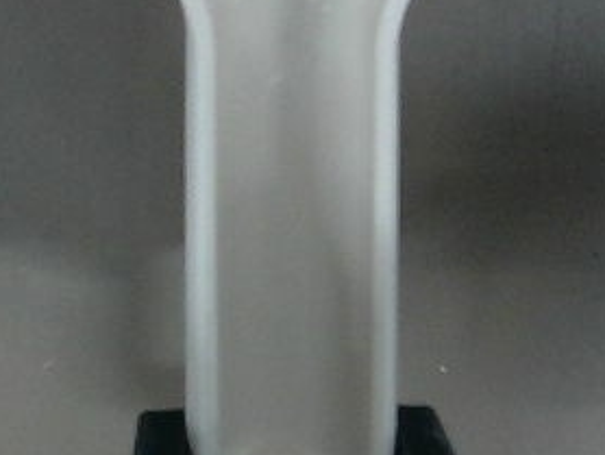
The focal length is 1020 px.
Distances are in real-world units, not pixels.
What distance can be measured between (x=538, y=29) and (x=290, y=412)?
102mm

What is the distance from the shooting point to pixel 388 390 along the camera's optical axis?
5.98 inches

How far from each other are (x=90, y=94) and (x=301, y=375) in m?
0.086

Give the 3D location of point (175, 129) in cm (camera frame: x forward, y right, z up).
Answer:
(21.3, -2.7, 2.1)

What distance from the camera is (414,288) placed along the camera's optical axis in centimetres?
22.7

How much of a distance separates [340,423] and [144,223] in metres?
0.080

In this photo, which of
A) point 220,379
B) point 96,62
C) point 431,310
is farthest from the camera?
point 431,310

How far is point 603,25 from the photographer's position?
0.699 feet

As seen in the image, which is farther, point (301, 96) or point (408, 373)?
point (408, 373)

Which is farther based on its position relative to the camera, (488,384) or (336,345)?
(488,384)

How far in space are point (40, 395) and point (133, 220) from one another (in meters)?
0.047

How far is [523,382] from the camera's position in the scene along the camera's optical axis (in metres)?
0.235

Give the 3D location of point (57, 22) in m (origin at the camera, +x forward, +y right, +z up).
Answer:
(0.205, -0.050, 0.042)

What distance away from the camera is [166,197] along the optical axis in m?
0.217

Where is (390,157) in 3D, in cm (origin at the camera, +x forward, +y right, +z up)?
(15.5, 1.3, 1.0)

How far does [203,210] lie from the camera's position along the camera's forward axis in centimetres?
15.3

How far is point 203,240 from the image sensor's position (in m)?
0.153

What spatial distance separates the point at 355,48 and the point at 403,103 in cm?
6.0

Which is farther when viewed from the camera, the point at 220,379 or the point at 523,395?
the point at 523,395

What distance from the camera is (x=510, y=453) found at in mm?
239

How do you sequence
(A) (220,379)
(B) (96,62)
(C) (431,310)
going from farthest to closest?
(C) (431,310) > (B) (96,62) > (A) (220,379)

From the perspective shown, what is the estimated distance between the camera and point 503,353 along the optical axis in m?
0.232
